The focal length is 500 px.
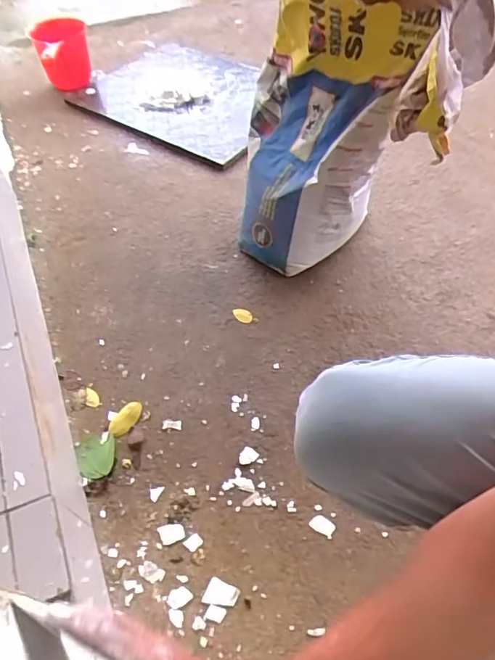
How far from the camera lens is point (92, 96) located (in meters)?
1.22

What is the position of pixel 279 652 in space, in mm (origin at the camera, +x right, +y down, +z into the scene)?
(35, 354, 552)

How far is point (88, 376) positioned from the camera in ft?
2.52

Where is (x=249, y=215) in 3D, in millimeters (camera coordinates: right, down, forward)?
(3, -198, 863)

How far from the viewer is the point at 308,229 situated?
81.0 centimetres

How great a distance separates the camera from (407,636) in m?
0.30

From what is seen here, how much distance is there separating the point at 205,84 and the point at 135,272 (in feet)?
2.02

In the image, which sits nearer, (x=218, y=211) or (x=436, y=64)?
(x=436, y=64)

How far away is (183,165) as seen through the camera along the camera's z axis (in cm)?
106.6

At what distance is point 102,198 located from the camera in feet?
3.31

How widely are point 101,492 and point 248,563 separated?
0.21 m

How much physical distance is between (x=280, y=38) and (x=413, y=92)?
283 millimetres

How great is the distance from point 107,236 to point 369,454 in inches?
28.81

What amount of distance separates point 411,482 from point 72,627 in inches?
10.36

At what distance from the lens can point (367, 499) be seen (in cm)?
37.6

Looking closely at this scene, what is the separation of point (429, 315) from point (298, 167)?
32.3 centimetres

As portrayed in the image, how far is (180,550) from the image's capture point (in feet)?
2.02

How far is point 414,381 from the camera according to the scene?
38.0 centimetres

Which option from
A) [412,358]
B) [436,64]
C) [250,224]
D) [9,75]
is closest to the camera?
[412,358]

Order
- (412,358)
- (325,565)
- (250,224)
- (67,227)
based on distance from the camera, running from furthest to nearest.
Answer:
(67,227)
(250,224)
(325,565)
(412,358)

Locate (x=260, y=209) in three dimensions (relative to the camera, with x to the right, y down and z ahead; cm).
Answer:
(2.1, -20.1, 83.4)

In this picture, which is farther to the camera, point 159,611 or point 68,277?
point 68,277

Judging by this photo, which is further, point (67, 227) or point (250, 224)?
point (67, 227)
